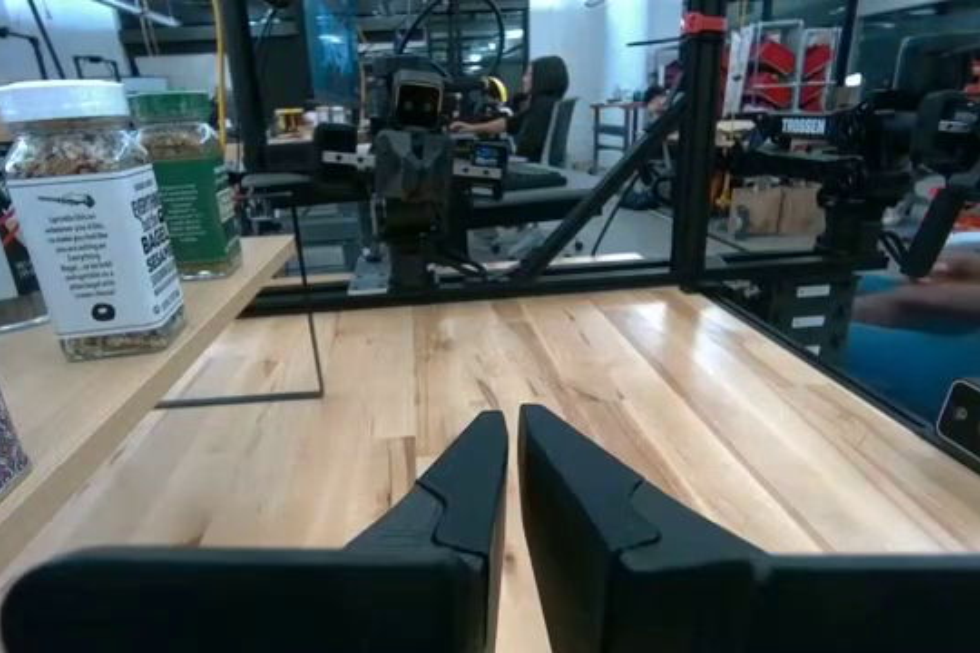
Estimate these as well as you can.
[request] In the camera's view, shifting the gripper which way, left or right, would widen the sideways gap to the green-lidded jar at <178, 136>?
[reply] right
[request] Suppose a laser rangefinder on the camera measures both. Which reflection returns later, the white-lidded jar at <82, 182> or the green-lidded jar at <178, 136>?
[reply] the green-lidded jar
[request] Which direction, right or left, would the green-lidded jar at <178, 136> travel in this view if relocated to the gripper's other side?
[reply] right
